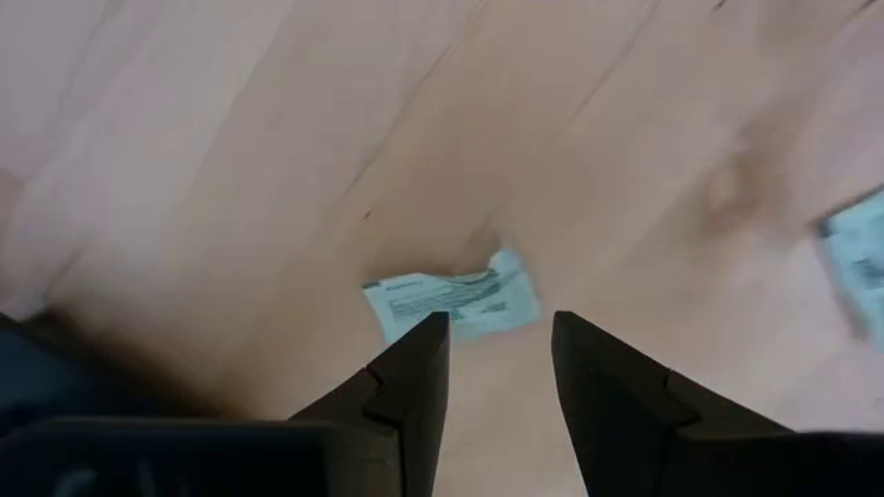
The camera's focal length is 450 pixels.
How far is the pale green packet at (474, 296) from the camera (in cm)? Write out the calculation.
Real size ≈ 5.9 cm
Edge pixels: (380, 320), (531, 282)
Size in pixels = √((531 - 380)² + (320 - 282)²) = 156 px
Depth = focal length × real size / size in pixels = 450 × 5.9 / 156 = 17.0 cm
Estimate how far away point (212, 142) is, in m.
0.155
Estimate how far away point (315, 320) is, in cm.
17.3
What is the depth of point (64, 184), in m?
0.160
